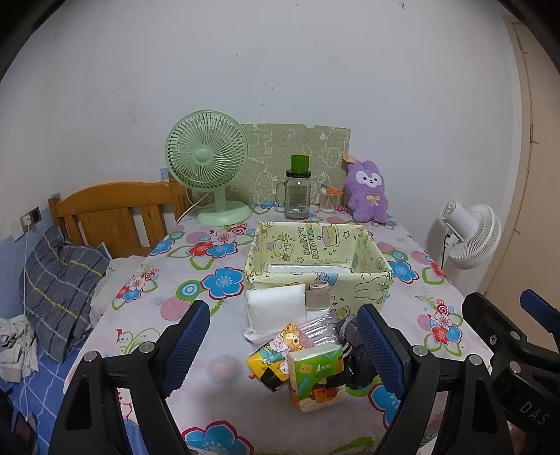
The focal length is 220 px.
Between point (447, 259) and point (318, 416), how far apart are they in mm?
835

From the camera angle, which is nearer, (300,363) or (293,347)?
(300,363)

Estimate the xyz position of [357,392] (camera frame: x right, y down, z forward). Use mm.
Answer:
(93, 195, 194)

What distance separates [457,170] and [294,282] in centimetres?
94.2

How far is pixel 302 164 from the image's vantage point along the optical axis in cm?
60.1

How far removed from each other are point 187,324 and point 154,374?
3.0 centimetres

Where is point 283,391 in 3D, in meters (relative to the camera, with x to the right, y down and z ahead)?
(0.004, 0.191, 0.203)

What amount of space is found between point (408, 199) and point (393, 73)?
19.85 inches

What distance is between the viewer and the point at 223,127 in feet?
1.550

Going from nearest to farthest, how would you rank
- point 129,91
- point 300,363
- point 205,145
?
point 300,363
point 205,145
point 129,91

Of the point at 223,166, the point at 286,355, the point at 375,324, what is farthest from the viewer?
the point at 223,166

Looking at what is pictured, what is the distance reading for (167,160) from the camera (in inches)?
19.76

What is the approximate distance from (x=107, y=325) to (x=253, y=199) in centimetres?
61.8

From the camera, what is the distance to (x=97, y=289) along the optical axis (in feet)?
1.863

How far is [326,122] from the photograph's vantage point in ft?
2.183

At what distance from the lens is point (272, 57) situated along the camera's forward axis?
22.23 inches

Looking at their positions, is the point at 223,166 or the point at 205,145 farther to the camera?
the point at 223,166

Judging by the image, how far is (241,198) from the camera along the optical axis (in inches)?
30.71

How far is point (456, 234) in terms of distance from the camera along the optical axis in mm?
651

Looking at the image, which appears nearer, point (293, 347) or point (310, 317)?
point (293, 347)

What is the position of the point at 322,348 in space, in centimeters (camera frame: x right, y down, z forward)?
(4.4, 12.3, 19.6)

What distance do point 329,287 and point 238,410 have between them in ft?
0.604

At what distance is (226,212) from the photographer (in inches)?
25.36
